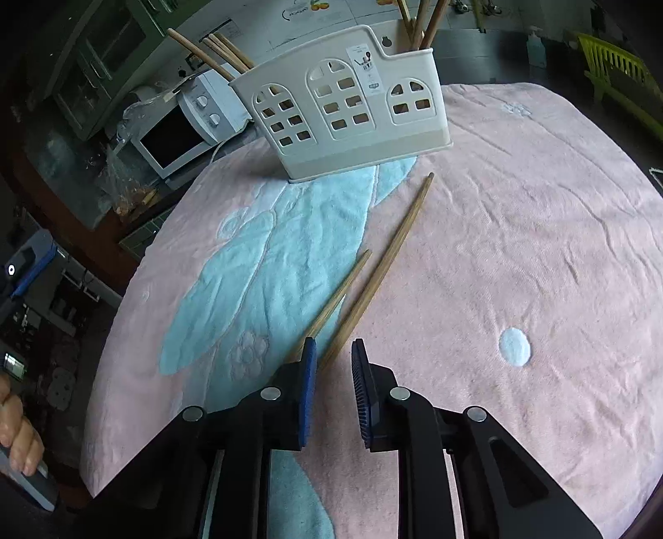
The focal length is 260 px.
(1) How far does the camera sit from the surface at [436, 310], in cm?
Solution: 13.6
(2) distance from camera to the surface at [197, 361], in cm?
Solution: 18.7
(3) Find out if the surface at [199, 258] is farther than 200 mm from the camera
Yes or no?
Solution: yes
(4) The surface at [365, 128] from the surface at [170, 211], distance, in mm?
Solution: 767
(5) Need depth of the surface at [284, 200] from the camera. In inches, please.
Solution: 10.5
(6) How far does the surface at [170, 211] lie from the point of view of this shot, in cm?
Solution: 71.3
